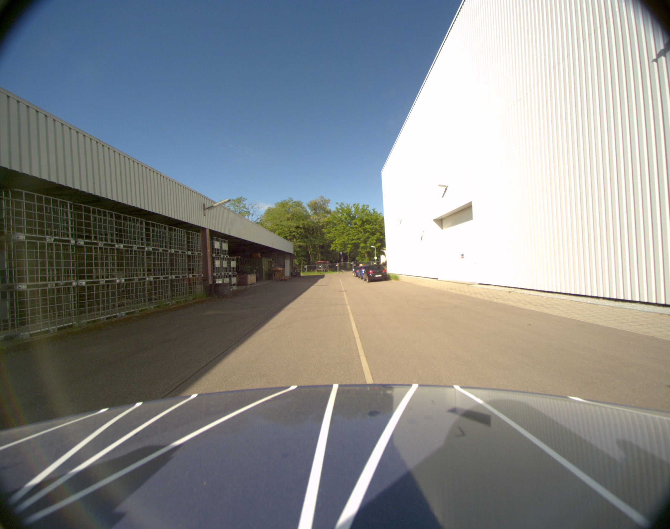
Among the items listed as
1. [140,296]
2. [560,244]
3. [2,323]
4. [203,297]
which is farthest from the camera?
[203,297]

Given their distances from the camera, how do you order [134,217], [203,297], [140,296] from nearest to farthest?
1. [140,296]
2. [203,297]
3. [134,217]

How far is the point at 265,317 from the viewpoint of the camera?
7867mm

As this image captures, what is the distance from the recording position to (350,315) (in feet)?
26.7

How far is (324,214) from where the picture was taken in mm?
57380

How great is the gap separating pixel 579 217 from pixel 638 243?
155 cm

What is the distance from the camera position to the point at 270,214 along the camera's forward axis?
4973 cm

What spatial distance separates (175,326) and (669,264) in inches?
485

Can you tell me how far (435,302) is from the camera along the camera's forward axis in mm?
9003

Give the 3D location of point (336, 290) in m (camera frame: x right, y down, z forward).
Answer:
(0.01, 1.64, 16.45)

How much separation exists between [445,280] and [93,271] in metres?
18.3

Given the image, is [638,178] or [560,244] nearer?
[638,178]

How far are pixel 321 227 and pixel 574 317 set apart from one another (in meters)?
59.9

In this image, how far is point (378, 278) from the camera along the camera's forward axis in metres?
19.4

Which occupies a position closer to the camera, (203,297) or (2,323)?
(2,323)

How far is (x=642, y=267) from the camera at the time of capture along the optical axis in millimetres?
5464

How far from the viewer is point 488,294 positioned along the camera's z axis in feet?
32.0

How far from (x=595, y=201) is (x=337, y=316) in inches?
313

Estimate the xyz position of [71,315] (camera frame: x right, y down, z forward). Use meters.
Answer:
(-7.13, 1.31, 6.35)

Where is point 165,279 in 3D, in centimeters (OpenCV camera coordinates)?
(-721, 50, 994)

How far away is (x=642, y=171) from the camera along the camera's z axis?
5375mm

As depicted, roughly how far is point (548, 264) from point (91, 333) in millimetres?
14122

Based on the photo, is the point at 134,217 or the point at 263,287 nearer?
the point at 134,217
